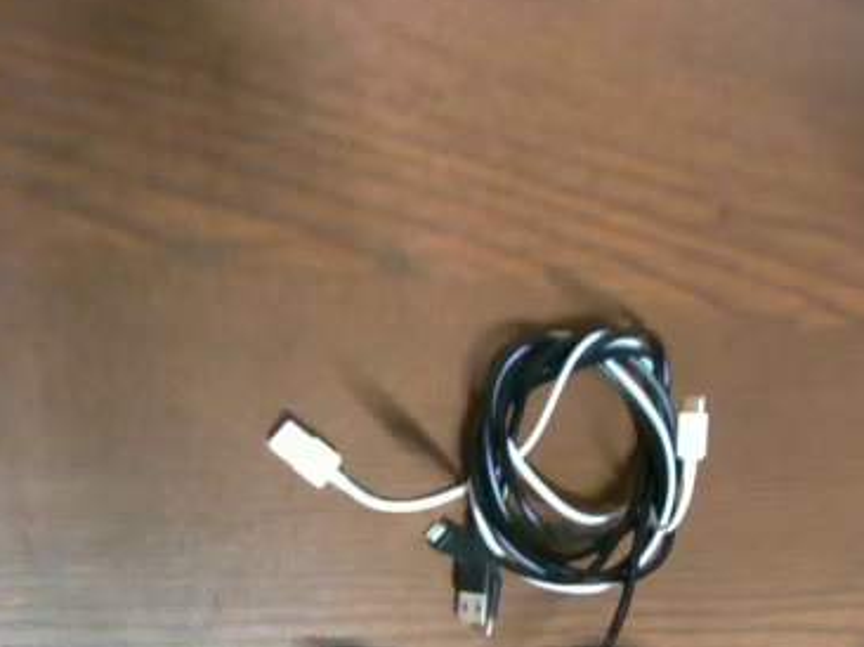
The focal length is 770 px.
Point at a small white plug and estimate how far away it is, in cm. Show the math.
Position in the image: (312, 456)
Endpoints: (277, 427), (332, 476)
Span in pixels = sqrt((332 - 277)**2 + (476 - 427)**2) = 74 px
Actual span ~ 2.9 cm
Depth = focal length * actual span / span in pixels = 770 * 2.9 / 74 = 30.2 cm
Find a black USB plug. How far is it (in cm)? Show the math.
Position in the image: (475, 572)
Endpoints: (449, 521), (492, 628)
Span in pixels = sqrt((492 - 449)**2 + (628 - 521)**2) = 115 px
Actual span ~ 5.0 cm
Depth = focal length * actual span / span in pixels = 770 * 5.0 / 115 = 33.5 cm
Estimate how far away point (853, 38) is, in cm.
45.2
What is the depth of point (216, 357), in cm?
28.8
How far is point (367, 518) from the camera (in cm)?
31.3
